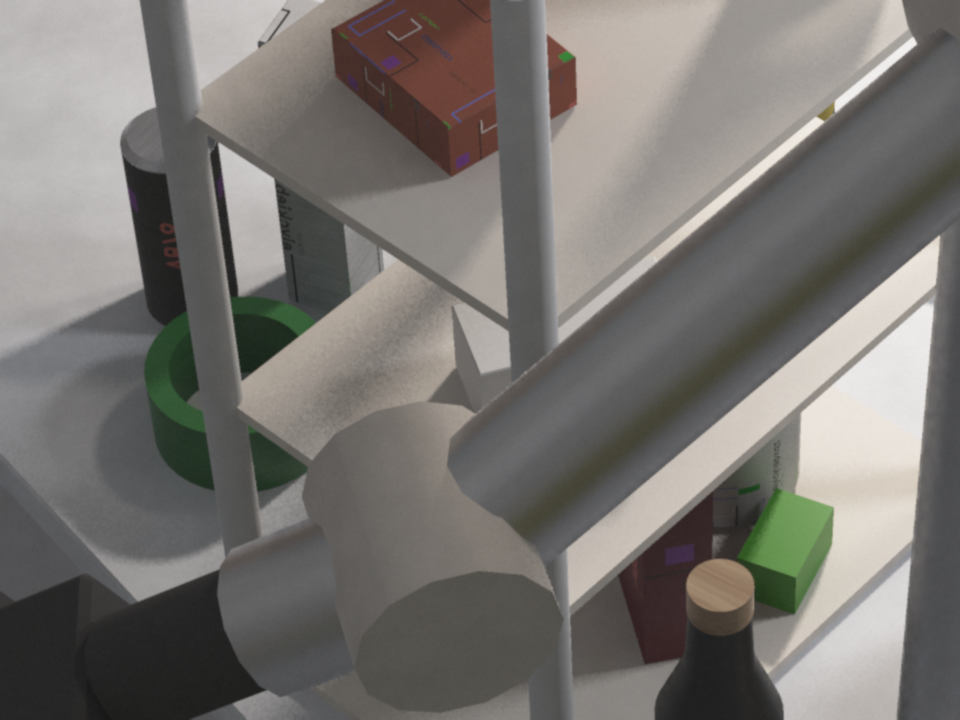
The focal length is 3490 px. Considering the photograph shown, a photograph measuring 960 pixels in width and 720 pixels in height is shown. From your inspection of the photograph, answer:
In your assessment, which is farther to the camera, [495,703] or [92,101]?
[92,101]

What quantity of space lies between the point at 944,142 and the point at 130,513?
81.4 centimetres

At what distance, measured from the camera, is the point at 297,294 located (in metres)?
1.988

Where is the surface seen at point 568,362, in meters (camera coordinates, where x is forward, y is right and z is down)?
(1.178, 0.030, 0.001)

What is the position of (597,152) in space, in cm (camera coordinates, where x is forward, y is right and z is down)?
(150.5, 5.1, -9.0)

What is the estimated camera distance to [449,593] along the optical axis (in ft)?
3.767

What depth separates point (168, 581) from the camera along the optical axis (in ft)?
6.099

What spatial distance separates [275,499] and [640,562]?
0.802 feet

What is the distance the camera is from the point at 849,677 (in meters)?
1.796

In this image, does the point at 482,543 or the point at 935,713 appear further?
the point at 935,713

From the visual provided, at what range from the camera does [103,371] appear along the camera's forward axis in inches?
77.35

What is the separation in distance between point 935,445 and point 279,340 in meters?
0.662

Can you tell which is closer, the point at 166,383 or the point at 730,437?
the point at 730,437

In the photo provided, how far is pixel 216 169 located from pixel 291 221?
59mm

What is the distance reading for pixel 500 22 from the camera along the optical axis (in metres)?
1.296

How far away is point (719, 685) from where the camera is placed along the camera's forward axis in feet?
5.160

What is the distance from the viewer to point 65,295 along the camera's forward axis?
2.006 m
